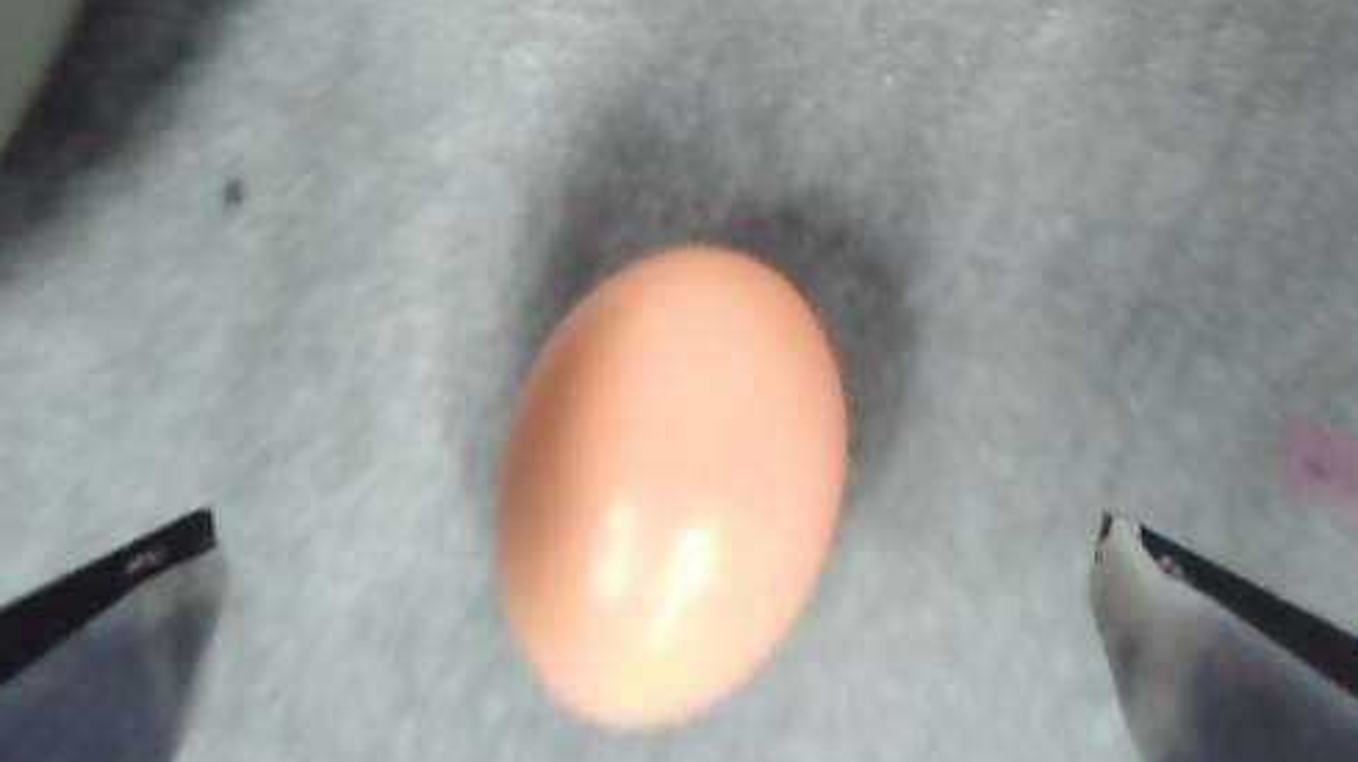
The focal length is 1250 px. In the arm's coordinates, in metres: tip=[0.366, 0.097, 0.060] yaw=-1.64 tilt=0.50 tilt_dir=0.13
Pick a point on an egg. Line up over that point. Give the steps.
Egg: at (672, 483)
Where the gripper would land: (675, 536)
Gap right in the image: about 0.000 m
Gap up in the image: about 0.006 m
Image right, in the arm's axes = (cos(yaw), sin(yaw)) = (cos(-1.64), sin(-1.64)) = (-0.069, -0.998)
Image up, in the arm's axes = (-sin(yaw), cos(yaw)) = (0.998, -0.069)
Move = gap right * image right + gap up * image up = 0.000 * (-0.069, -0.998) + 0.006 * (0.998, -0.069) = (0.006, 0.000) m
Target = tip + move = (0.366, 0.097) + (0.006, 0.000) = (0.372, 0.097) m
Distance to move = sqrt(0.006^2 + 0.000^2) = 0.006 m
Lined up already (within 0.02 m)? 0.006 < 0.02, so yes
